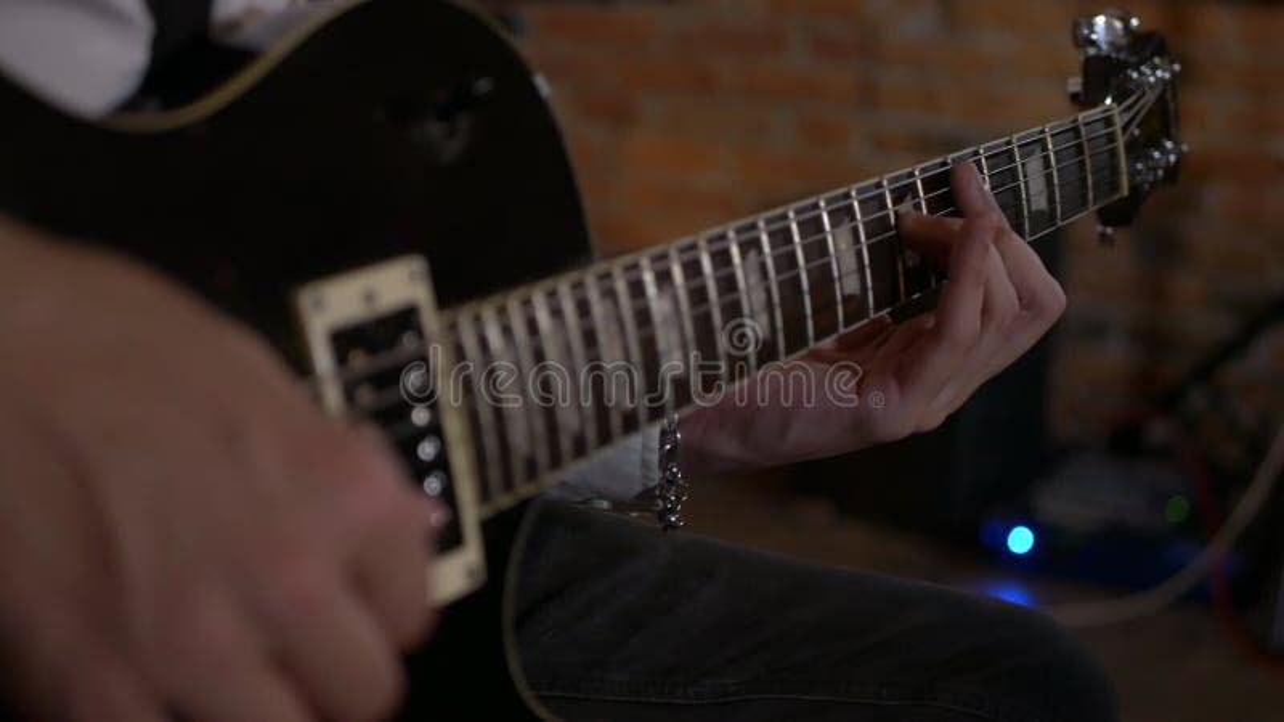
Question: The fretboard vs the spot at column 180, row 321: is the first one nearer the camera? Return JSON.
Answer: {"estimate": false}

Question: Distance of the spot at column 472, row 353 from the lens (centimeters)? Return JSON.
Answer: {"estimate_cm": 95.6}

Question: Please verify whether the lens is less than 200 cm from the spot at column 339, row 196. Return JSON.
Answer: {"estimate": true}

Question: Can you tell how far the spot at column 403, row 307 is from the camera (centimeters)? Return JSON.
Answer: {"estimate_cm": 94.1}

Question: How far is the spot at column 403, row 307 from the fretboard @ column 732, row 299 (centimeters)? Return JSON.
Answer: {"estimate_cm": 21.1}

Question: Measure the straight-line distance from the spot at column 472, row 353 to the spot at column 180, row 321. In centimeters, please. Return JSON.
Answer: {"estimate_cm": 14.7}

